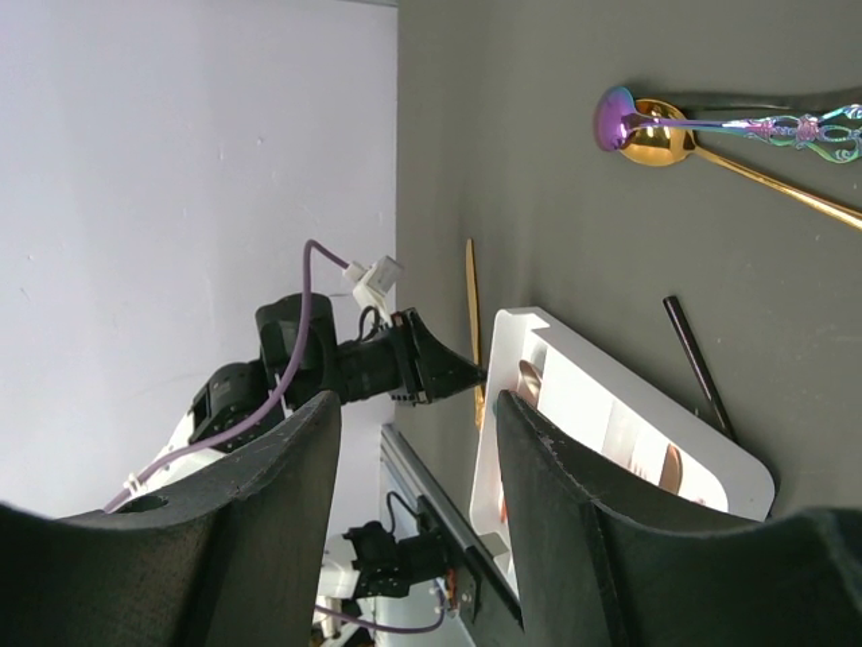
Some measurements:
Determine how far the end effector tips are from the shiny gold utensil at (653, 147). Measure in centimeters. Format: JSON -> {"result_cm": 27.4}
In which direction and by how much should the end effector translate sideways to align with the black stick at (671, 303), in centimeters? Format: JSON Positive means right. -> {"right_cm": 16.3}
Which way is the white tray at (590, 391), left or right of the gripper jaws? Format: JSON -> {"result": "right"}
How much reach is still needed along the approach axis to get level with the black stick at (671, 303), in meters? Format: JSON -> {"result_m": 0.154}
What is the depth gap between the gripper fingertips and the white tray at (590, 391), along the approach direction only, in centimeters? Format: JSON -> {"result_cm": 13.8}
